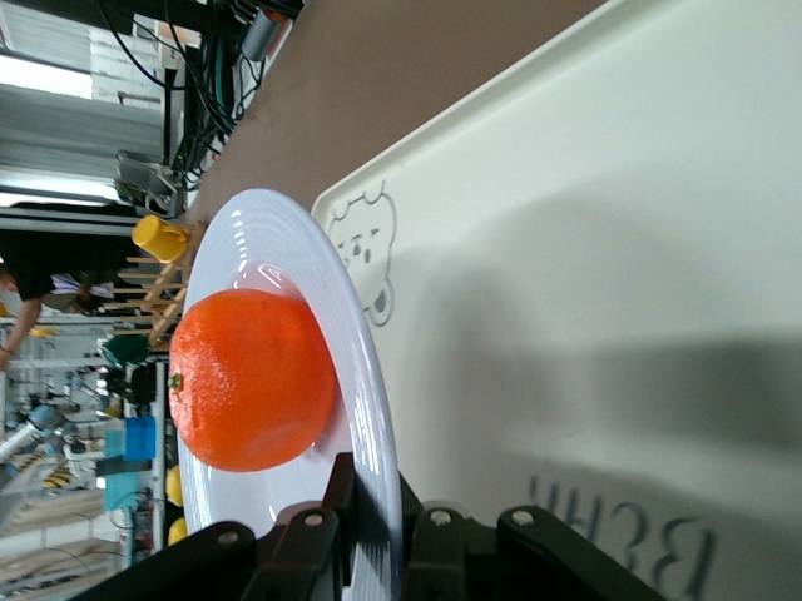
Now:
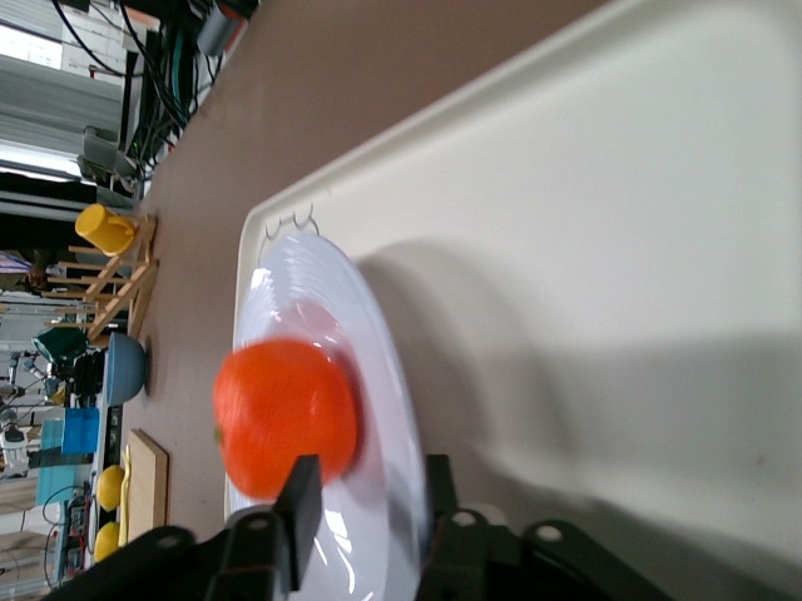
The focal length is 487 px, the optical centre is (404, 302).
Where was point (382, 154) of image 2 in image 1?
[458, 120]
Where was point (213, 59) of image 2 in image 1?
[256, 64]
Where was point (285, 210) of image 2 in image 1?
[353, 191]
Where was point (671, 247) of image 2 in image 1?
[774, 151]
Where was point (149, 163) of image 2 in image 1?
[195, 172]
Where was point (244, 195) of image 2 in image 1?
[305, 185]
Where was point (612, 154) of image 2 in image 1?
[705, 79]
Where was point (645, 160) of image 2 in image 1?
[742, 78]
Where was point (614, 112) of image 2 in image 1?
[705, 39]
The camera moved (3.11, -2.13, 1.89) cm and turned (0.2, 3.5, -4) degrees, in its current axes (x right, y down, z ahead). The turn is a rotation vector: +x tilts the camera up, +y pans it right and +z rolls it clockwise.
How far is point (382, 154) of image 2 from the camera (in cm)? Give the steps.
Same point in image 1: (458, 120)
Lens distortion: small
Corrected for the turn = (458, 120) rotated by (-0.2, -3.5, 4) degrees = (440, 126)
Disparity in x = 440 - 382 = 58 px
Pixels from centre = 440 - 404 = 36 px
Depth = (focal length * move right - pixels from centre * move ahead) / disparity = (487 * 3.11 - 36 * 1.89) / 58 = (1514.57 - 68.04) / 58 = 1446.53 / 58 = 24.9 cm
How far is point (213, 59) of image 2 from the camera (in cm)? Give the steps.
Same point in image 1: (256, 64)
Lens distortion: small
Corrected for the turn = (256, 64) rotated by (-0.2, -3.5, 4) degrees = (241, 50)
Disparity in x = 241 - 213 = 28 px
Pixels from centre = 241 - 404 = -163 px
Depth = (focal length * move right - pixels from centre * move ahead) / disparity = (487 * 3.11 - (-163) * 1.89) / 28 = (1514.57 - (-308.07)) / 28 = 1822.64 / 28 = 65.1 cm
